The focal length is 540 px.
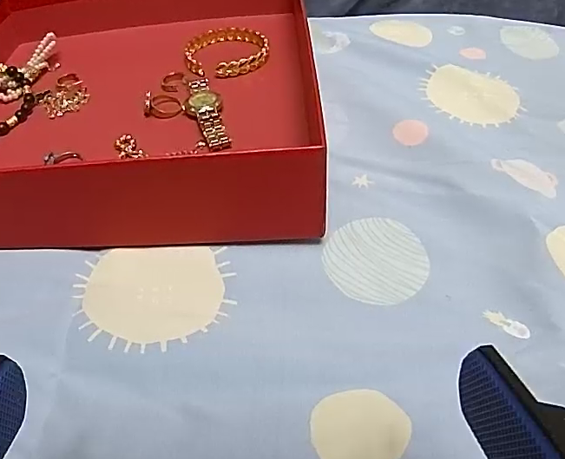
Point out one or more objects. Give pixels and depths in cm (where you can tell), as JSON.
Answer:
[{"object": "gold watch", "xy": [209, 121], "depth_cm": 29.2}, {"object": "gold link bracelet", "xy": [229, 51]}]

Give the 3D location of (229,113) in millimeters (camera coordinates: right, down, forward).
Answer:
(-31, -68, 307)

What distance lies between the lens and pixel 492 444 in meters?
0.09

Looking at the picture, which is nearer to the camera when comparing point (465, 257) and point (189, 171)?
point (189, 171)

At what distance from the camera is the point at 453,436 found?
17.3 centimetres

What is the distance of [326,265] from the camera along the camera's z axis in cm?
23.0

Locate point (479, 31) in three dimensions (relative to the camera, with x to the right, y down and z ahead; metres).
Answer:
(0.156, -0.151, 0.377)

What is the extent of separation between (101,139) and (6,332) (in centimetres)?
13.5

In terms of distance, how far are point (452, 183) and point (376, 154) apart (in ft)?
0.14

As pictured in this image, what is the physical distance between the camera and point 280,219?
225 mm

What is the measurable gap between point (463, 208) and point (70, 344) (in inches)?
7.40

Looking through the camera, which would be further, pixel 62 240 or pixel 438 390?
pixel 62 240

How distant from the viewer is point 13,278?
8.88 inches

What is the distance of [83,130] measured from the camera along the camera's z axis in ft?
1.00

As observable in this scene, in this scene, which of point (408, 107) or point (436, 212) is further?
point (408, 107)

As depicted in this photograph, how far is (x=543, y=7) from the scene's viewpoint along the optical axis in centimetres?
76.1

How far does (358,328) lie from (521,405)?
0.12 m

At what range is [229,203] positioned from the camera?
218 mm
